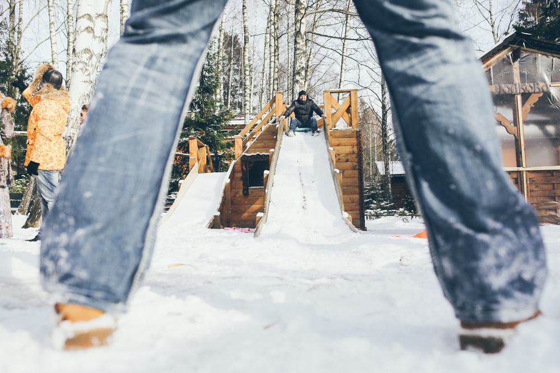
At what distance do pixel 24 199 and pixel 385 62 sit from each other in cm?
1154

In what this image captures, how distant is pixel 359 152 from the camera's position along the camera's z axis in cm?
861

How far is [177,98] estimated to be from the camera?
759mm

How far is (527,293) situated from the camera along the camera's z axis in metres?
0.61

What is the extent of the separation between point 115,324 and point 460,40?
92 cm

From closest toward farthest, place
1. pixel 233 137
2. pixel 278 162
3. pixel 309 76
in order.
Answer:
pixel 278 162, pixel 233 137, pixel 309 76

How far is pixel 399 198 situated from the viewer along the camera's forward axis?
19.2 metres

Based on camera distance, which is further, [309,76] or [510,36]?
[309,76]

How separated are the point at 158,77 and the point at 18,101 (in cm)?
1825

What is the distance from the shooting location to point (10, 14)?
15.8 meters

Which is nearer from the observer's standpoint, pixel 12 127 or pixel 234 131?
pixel 12 127

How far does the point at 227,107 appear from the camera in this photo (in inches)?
1078

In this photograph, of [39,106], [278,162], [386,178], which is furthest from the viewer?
[386,178]

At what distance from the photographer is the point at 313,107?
1011cm

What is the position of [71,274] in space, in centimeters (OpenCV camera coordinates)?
(-39, 17, 63)

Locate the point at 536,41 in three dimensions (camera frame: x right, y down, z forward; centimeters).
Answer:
(761, -432, 987)

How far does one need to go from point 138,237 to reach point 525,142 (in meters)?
13.1

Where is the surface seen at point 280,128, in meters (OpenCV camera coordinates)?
(0.02, -1.51, 8.62)

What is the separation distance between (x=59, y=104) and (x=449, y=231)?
14.3ft

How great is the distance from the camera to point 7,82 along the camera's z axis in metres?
13.9

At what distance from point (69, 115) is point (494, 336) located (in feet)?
19.0

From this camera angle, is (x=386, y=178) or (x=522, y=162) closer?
(x=522, y=162)

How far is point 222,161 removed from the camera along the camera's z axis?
42.5 feet
